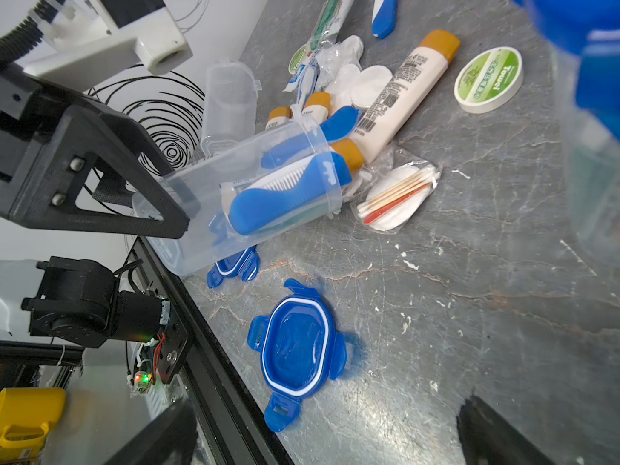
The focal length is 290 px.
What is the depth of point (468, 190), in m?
0.205
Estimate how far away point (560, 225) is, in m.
0.166
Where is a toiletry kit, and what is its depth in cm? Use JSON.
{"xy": [282, 198], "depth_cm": 20.6}
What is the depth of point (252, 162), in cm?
20.5
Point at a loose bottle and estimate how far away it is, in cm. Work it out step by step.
Location: (408, 91)
Opposite edges: (359, 149), (450, 33)
Size in the image = sqrt((450 - 359)^2 + (149 - 33)^2) = 147 px
True size ≈ 11.6 cm
Distance from the camera = focal length * true size / size in the image = 290 * 11.6 / 147 = 22.9 cm
